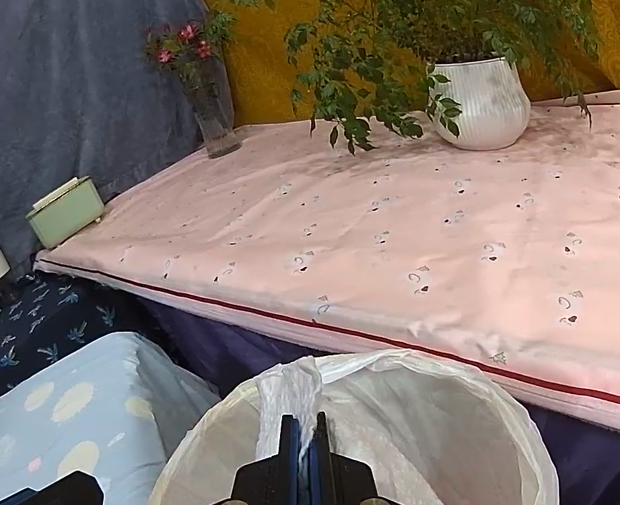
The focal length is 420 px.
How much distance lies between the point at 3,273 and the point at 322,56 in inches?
37.40

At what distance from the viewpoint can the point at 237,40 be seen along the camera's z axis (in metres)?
1.038

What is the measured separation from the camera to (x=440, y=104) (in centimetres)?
54.5

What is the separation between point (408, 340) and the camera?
28.4 cm

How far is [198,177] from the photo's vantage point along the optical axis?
0.956m

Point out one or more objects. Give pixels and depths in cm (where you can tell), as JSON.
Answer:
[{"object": "potted plant", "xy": [480, 102], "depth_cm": 52.4}, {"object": "pink-clothed table", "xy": [436, 249], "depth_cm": 36.9}, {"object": "flower vase", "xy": [217, 122], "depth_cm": 110.0}, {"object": "white paper towel", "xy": [285, 394]}]

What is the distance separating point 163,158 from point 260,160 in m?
0.474

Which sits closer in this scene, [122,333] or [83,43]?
[122,333]

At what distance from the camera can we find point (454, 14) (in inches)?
22.16

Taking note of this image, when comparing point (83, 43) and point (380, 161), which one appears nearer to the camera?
point (380, 161)

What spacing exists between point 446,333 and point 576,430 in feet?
0.381

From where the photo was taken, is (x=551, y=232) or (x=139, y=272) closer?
(x=551, y=232)

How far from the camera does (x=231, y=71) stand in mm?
1130

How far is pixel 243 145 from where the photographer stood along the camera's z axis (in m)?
1.149

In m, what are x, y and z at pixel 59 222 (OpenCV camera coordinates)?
(-0.599, -0.095, 0.879)

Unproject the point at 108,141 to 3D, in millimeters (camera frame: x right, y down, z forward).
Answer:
(-573, -342, 1082)

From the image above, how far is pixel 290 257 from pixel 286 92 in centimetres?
82.2

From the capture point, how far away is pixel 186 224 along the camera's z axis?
67.3 cm
